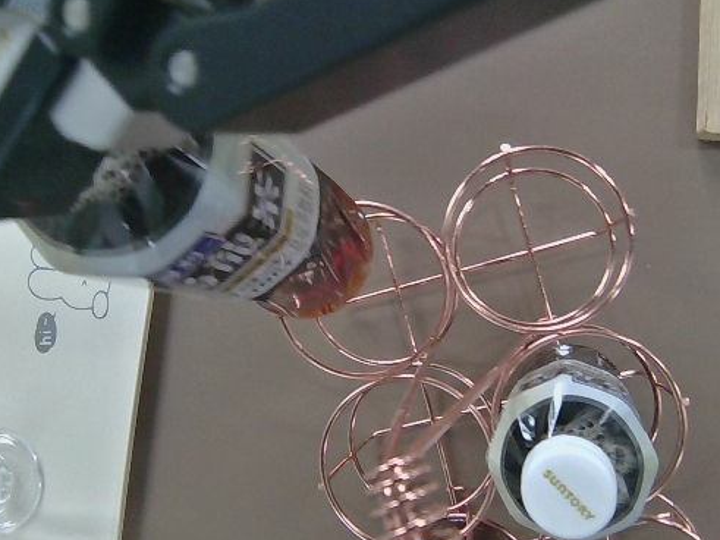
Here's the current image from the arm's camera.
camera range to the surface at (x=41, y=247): 189 millimetres.
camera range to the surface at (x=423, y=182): 455 millimetres.
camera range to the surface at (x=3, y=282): 494 millimetres.
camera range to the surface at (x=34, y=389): 483 millimetres.
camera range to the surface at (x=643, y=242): 427 millimetres.
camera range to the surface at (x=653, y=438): 411 millimetres.
